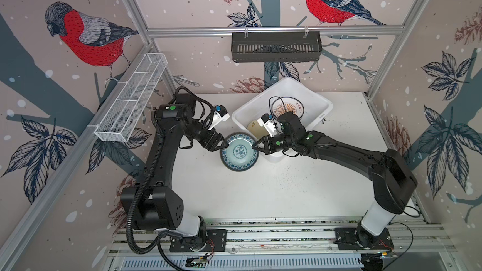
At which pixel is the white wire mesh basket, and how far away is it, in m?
(122, 116), 0.739 m
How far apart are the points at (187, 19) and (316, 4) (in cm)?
58.3
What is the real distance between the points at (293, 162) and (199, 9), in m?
0.816
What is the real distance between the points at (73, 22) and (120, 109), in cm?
30.0
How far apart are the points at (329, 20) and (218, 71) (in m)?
0.629
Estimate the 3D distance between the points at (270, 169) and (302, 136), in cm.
34.2
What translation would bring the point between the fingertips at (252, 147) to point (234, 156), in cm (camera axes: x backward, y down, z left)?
1.1, 3.5, 7.1
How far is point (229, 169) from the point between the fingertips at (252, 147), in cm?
12.2
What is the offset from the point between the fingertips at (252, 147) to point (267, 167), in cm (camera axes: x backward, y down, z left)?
-13.6, 12.0, -6.2
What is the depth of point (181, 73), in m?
1.156
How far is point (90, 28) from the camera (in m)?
0.677
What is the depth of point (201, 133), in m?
0.659
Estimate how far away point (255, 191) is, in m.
0.883
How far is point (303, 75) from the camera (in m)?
1.176
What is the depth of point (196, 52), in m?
1.055
